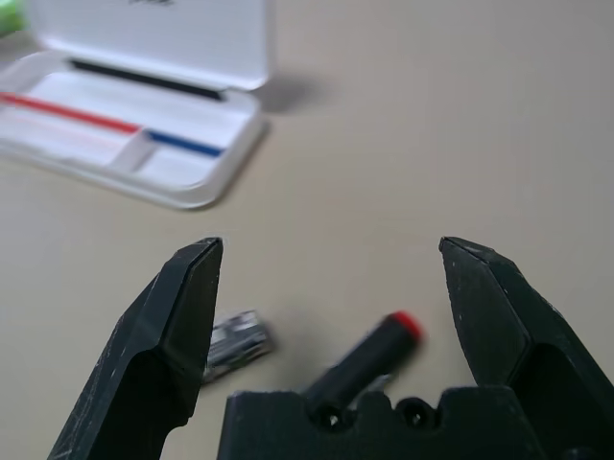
The camera's distance to the spot at pixel (567, 444) comes out to 6.9cm.
In this image, the depth of the spot at pixel (605, 337) is roughly 14.9cm.
Along the camera's viewing axis, the spot at pixel (79, 345) is 16.2cm out.
